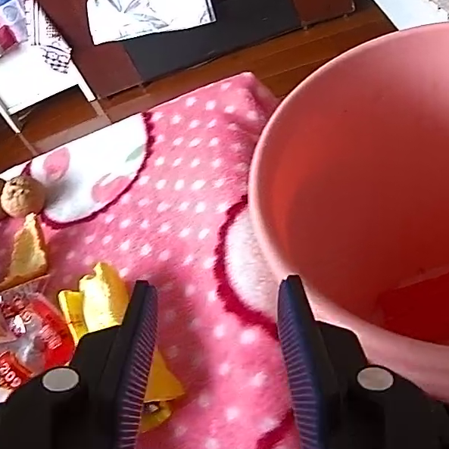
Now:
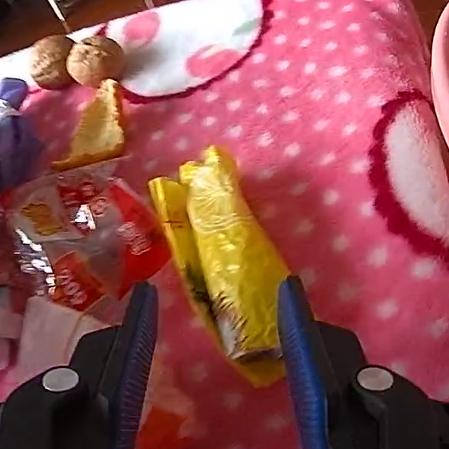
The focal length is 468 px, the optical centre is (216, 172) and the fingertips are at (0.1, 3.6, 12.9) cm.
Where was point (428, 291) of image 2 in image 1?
[252, 353]
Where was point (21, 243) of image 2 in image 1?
out of view
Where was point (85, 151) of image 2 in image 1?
[17, 273]
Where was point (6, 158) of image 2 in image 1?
out of view
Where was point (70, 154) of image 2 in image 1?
[6, 277]
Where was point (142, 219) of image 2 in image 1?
[54, 322]
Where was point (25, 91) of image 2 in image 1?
out of view
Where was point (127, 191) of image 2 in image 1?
[45, 302]
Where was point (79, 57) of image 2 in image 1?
[8, 195]
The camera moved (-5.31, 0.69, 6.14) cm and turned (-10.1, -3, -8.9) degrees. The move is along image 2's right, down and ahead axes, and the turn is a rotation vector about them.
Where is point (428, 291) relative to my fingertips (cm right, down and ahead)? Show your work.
Match in image 1: (252, 353)
Lens distortion: too large to triangulate
Depth by eye ~ 13.8 cm
Right of the camera ~ 6.9 cm
Down from the camera ~ 3.9 cm
From the fingertips = (right, down, depth) - fingertips = (6.9, 3.9, 13.8) - (0.1, 3.6, 12.9) = (6.8, 0.3, 0.9) cm
If I closed now, would that point be between the fingertips? no
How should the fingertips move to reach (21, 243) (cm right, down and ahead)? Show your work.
Match in image 1: out of view, so can't triangulate
Depth by eye ~ 18.2 cm
Right of the camera ~ -8.1 cm
Down from the camera ~ 3.0 cm
From the fingertips = (right, down, depth) - fingertips = (-8.1, 3.0, 18.2) - (0.1, 3.6, 12.9) = (-8.2, -0.6, 5.3) cm
If I closed now, would that point be between the fingertips? no
